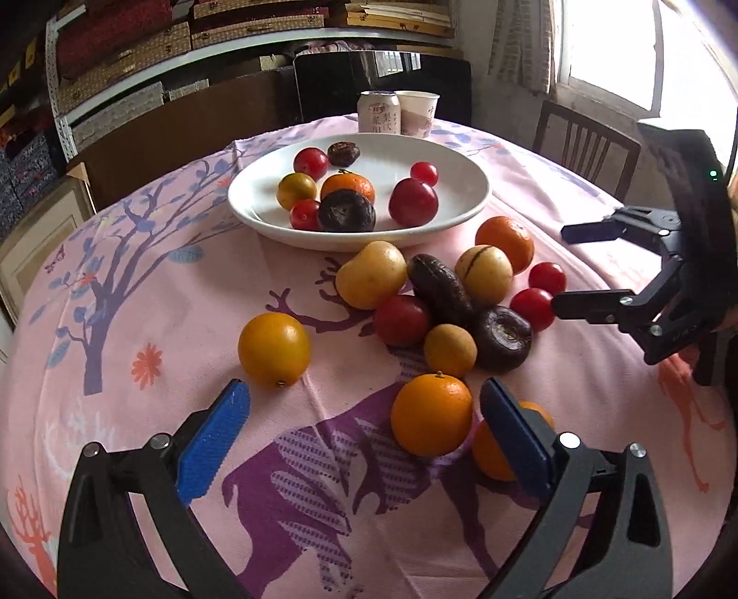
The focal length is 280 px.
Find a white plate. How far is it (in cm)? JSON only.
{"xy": [471, 184], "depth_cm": 25.4}
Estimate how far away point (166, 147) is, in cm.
71.4
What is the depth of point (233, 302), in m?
0.182
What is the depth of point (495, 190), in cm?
29.0
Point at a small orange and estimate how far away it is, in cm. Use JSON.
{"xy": [431, 414], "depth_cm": 10.3}
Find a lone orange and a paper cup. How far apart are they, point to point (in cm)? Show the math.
Lone orange: at (273, 349), depth ≈ 12.4 cm
Paper cup: at (419, 113), depth ≈ 35.7 cm
Difference in the image plane ≈ 33.5 cm
Depth difference = 35.7 - 12.4 = 23.3 cm
Total distance = √(difference in the image plane² + depth difference²) = √(33.5² + 23.3²) = 40.8 cm
